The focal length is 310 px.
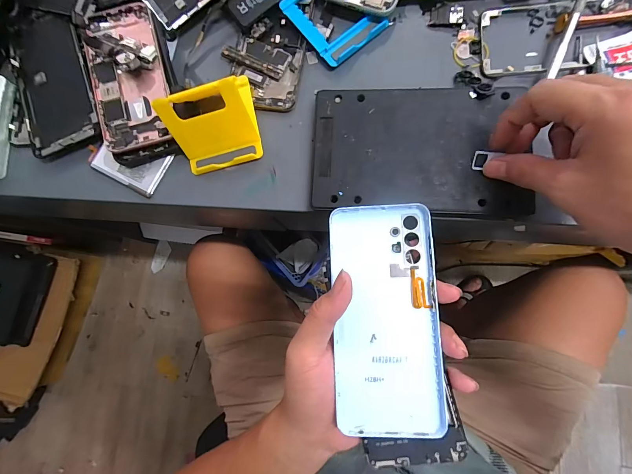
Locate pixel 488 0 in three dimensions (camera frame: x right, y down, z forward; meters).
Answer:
(0.160, -0.220, 0.293)

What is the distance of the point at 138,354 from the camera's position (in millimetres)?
1004

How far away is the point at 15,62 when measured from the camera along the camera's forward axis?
31.4cm

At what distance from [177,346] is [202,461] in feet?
2.603

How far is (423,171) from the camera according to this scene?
26.3cm

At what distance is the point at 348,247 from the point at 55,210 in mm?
972

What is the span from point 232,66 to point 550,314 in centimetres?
54.1

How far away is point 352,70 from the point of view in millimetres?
299

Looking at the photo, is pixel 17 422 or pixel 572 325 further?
pixel 17 422

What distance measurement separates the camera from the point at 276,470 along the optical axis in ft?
0.841

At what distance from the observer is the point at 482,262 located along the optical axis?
36.14 inches

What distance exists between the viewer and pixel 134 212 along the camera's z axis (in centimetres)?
96.3

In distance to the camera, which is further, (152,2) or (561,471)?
(561,471)

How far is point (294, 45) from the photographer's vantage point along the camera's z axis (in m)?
0.301

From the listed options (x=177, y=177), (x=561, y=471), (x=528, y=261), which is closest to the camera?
(x=177, y=177)

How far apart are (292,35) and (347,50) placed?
57 mm

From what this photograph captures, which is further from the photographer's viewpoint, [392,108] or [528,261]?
[528,261]

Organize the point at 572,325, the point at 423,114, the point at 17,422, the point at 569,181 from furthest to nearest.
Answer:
the point at 17,422 → the point at 572,325 → the point at 423,114 → the point at 569,181

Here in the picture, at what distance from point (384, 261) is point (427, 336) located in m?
0.062

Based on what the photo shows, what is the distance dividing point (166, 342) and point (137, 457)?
34.4 cm

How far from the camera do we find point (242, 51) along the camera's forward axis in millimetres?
302

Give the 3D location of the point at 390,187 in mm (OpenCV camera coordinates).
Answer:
(62, -41, 264)

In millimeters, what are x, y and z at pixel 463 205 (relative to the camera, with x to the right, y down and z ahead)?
(119, -26, 255)
